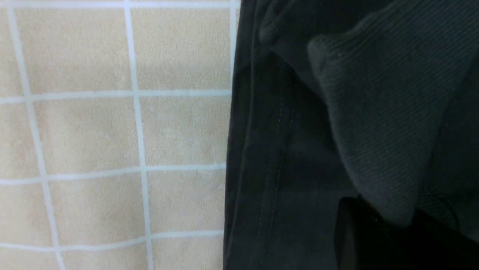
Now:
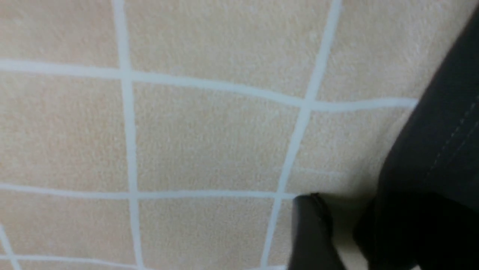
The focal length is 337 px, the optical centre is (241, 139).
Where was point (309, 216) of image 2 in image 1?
on the gripper
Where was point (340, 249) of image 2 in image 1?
on the gripper
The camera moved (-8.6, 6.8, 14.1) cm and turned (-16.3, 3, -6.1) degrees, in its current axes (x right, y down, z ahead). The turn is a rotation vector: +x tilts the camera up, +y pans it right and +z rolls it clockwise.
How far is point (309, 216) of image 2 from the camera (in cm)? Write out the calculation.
Match in image 1: it moves with the camera, so can't triangulate
Depth ≈ 10.1 cm
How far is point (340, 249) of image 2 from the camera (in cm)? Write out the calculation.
Match in image 1: it moves with the camera, so can't triangulate
Depth ≈ 8.2 cm
